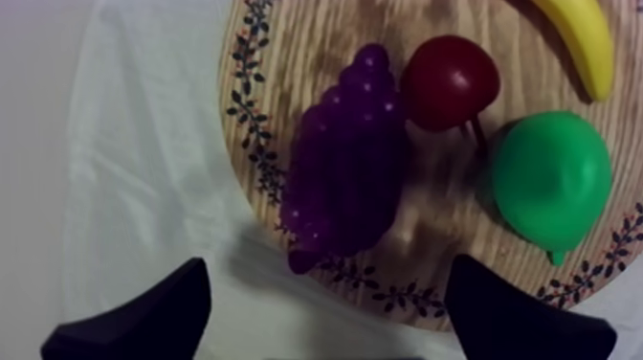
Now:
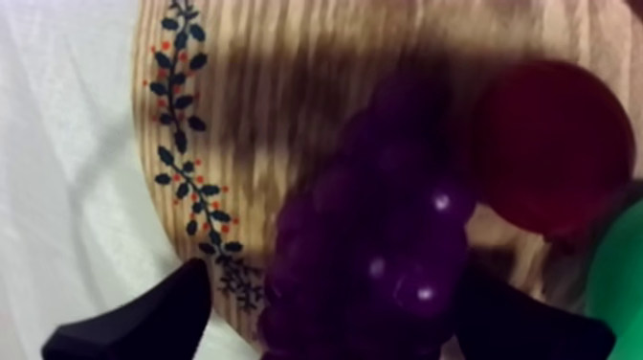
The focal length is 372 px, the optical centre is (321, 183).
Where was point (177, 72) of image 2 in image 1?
[250, 47]
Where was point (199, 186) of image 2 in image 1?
[255, 115]
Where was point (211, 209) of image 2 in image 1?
[261, 130]
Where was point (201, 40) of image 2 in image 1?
[266, 32]
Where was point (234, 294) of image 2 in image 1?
[267, 191]
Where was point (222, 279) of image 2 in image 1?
[260, 179]
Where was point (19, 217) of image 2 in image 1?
[98, 156]
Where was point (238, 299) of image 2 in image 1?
[269, 195]
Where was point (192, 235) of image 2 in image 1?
[245, 148]
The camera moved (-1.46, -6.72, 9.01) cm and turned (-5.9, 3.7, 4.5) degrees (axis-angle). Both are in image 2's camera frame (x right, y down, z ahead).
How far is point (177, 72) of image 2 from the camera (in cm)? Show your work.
Match in image 1: (250, 47)
Lens distortion: too large to triangulate
Depth by eye ≈ 13.3 cm
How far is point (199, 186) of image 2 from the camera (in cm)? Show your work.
Match in image 1: (255, 115)
Lens distortion: small
Without the rotation = (255, 115) rotated by (5.9, -3.7, -4.5) degrees = (221, 80)
Disparity in y = 80 − 186 = -106 px
Pixels from centre = 80 − 183 = -103 px
Depth = (focal length × move down − pixels from centre × move ahead) / disparity = (372 × (-6.72) − (-103) × 9.01) / (-106) = (-2499.84 − (-928.03)) / (-106) = -1571.81 / (-106) = 14.8 cm
